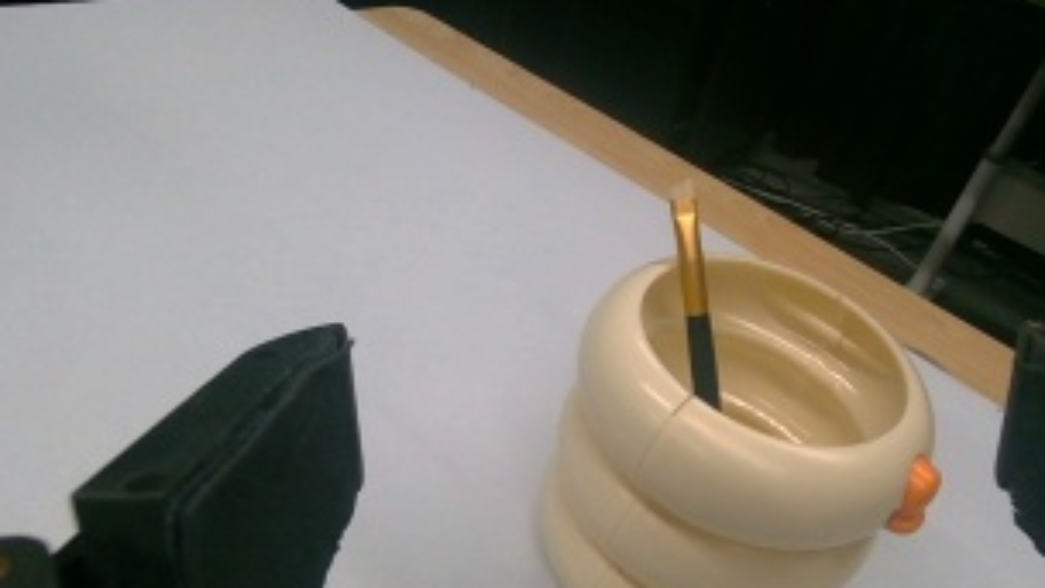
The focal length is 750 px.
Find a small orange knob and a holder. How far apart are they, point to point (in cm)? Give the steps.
Small orange knob: at (912, 493), depth ~ 19.0 cm
Holder: at (733, 493), depth ~ 18.0 cm
Offset in the image plane ~ 4.7 cm
Depth offset = 19.0 - 18.0 = 1.0 cm
Distance = sqrt(offset in the image plane**2 + depth offset**2) = sqrt(4.7**2 + 1.0**2) = 4.8 cm
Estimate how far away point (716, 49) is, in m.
1.531
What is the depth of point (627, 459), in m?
0.192
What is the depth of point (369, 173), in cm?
41.4
